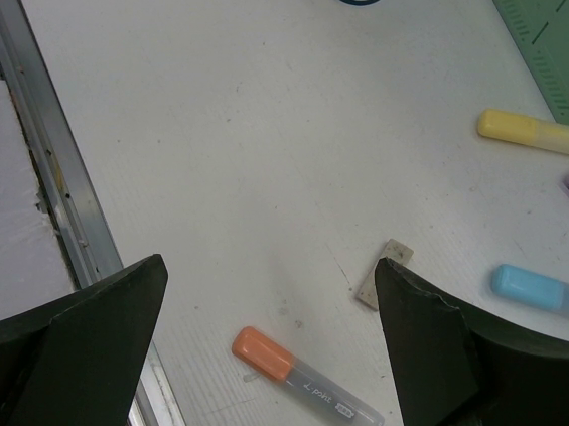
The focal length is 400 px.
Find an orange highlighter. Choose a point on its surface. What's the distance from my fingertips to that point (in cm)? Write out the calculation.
Where the fingertips would meet: at (269, 267), depth ≈ 14.9 cm
Orange highlighter: at (306, 384), depth ≈ 27.5 cm
Ahead = object depth - fingertip depth = 27.5 - 14.9 = 12.6 cm
Right of the fingertips ≈ 2.1 cm
Down from the fingertips ≈ 9.6 cm
Total distance = √(ahead² + right² + down²) = √(12.6² + 2.1² + 9.6²) = 16.0 cm
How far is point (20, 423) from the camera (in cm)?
7.1
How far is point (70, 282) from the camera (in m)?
0.319
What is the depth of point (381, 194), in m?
0.328
